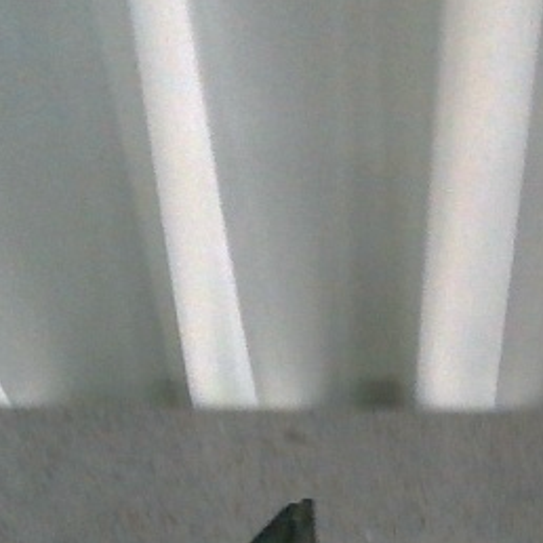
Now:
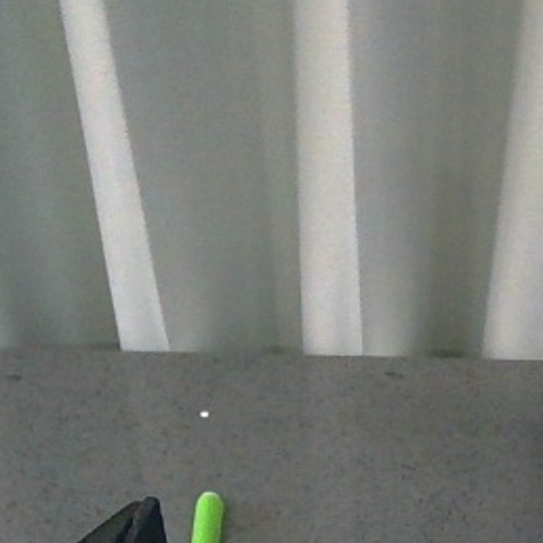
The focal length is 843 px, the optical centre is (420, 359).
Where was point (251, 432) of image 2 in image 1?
[95, 533]
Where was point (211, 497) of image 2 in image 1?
out of view
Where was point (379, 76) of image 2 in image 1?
[246, 54]
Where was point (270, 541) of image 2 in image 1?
out of view
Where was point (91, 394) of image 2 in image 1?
out of view
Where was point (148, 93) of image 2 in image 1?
out of view
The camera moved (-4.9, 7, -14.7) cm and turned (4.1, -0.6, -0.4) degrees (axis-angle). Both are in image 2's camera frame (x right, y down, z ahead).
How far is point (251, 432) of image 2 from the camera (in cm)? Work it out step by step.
Same point in image 1: (95, 533)
Lens distortion: small
Without the rotation = (95, 533) rotated by (-4.1, 0.6, 0.4) degrees = (98, 594)
Disparity in y = 594 − 432 = 162 px
Pixels from centre = 594 − 359 = 235 px
Depth = (focal length × move down − pixels from centre × move ahead) / disparity = (843 × 7 − 235 × (-14.7)) / 162 = (5901 − (-3454.5)) / 162 = 9355.5 / 162 = 57.8 cm
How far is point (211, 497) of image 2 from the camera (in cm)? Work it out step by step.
Same point in image 1: out of view, so can't triangulate
Depth ≈ 49.5 cm
